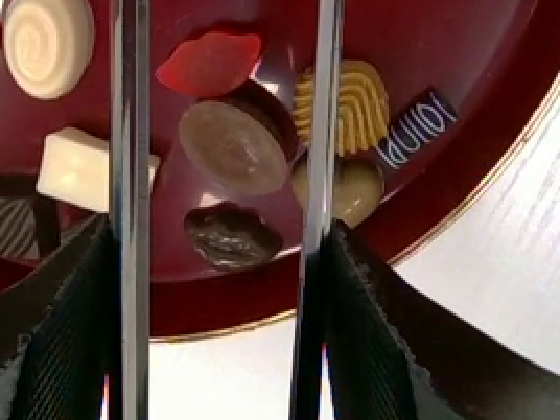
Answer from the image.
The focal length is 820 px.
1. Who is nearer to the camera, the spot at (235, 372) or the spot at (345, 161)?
the spot at (345, 161)
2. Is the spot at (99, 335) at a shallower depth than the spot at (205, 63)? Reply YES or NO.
YES
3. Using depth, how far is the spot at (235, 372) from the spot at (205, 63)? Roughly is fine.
12 cm
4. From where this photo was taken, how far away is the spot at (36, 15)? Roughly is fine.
24 cm
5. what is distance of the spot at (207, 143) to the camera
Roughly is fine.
25 cm
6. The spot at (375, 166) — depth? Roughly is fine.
25 cm
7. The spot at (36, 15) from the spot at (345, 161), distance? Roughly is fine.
10 cm
